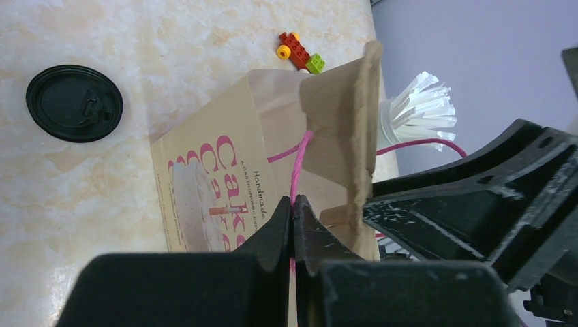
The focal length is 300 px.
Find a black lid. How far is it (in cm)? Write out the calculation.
Location: (73, 97)
Opposite edges: (64, 140), (82, 67)
Apparent size = sqrt((82 - 64)^2 + (140 - 67)^2) = 75 px
Real size ≈ 9.2 cm
Distance from the camera = focal length * real size / apparent size = 300 * 9.2 / 75 = 36.8 cm
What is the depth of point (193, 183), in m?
0.323
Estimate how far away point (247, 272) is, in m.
0.033
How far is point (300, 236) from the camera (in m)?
0.092
